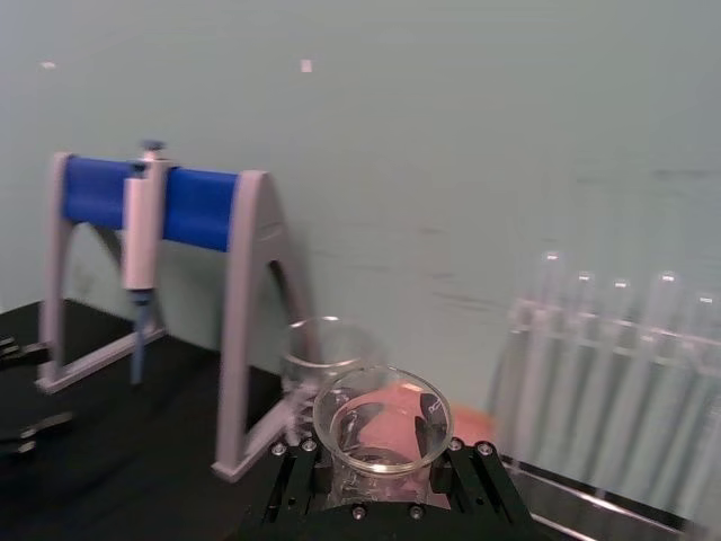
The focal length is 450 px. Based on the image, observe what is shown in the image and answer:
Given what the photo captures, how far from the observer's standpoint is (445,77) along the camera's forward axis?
1.162 ft

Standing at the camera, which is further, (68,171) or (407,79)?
(68,171)

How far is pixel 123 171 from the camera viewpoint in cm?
44.2

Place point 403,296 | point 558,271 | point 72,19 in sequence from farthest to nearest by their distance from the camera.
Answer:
point 72,19 → point 403,296 → point 558,271

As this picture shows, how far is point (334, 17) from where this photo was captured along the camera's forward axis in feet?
1.259

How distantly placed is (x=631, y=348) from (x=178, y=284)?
537 millimetres

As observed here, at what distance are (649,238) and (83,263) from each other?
77.6 cm

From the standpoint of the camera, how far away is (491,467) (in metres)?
0.135

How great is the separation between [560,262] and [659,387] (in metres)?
0.126

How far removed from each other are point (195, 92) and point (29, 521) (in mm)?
432

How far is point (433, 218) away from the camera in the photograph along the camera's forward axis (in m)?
0.399

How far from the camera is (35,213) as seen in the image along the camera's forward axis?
74.8cm

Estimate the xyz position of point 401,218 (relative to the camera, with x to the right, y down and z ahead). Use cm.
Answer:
(4.1, -4.9, 41.4)

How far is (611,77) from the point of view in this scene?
0.987 ft

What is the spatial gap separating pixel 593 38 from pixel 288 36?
25.7cm

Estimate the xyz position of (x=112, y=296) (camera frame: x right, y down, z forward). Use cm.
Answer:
(-39.8, 4.3, 71.4)

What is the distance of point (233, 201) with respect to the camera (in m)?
0.382

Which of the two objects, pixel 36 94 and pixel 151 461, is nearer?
pixel 151 461

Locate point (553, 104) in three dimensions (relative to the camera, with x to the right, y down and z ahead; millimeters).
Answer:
(143, -122, 323)

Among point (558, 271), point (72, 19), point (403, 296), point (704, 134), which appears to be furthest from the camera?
point (72, 19)

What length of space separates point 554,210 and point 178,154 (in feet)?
1.389

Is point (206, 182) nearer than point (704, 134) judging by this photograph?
No

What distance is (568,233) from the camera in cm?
34.7
